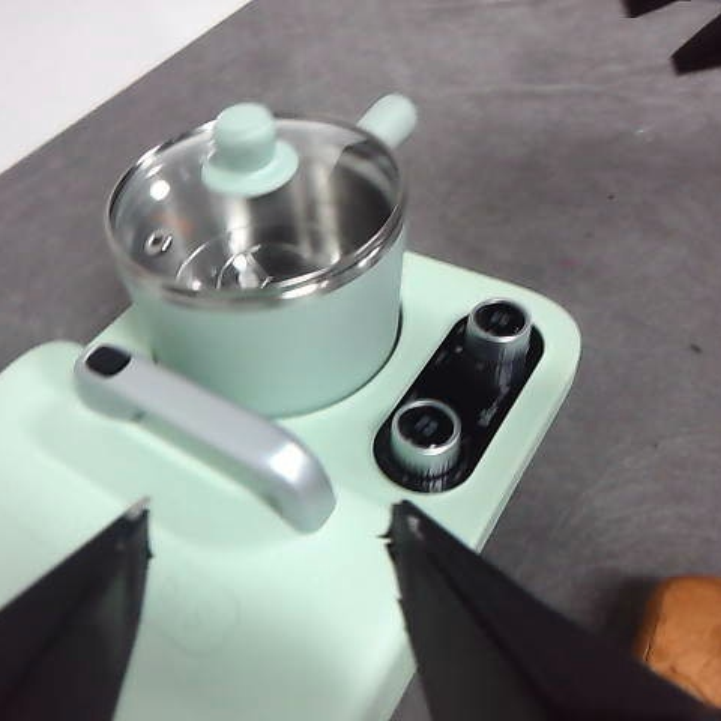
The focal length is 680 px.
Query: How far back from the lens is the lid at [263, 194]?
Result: 351 mm
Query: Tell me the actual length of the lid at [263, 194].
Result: 156 mm
